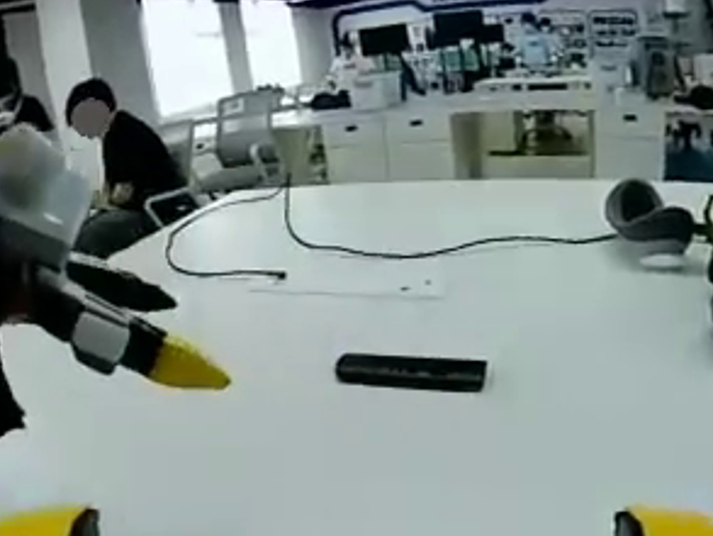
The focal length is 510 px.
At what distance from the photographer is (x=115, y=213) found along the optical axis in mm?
2350

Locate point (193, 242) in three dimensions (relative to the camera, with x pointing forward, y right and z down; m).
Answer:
(1.042, -0.342, -0.055)

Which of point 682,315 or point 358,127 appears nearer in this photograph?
point 682,315

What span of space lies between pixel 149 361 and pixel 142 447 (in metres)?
0.197

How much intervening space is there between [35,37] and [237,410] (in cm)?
606.5

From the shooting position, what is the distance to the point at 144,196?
98.63 inches

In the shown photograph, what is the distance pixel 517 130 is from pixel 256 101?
258.6cm

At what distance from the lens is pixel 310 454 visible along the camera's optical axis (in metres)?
0.406

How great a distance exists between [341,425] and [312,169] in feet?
11.035

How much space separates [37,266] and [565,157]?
4351 millimetres

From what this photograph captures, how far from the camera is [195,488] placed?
1.243ft

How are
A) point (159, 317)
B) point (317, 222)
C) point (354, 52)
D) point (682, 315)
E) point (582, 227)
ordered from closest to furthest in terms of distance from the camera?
point (682, 315) → point (159, 317) → point (582, 227) → point (317, 222) → point (354, 52)

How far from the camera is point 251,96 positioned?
3320 millimetres

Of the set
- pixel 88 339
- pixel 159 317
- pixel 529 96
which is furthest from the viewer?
pixel 529 96

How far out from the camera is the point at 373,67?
5464mm

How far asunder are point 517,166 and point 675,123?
6.421 ft

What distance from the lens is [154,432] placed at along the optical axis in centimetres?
45.6

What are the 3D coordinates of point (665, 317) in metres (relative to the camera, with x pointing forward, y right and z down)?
(0.503, 0.348, 0.054)

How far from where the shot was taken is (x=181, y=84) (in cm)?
542.7

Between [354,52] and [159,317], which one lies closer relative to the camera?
[159,317]

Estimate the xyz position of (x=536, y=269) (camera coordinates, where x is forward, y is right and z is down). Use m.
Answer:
(0.675, 0.247, 0.000)

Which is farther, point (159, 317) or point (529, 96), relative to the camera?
point (529, 96)

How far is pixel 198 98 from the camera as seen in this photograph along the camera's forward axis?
5668 mm
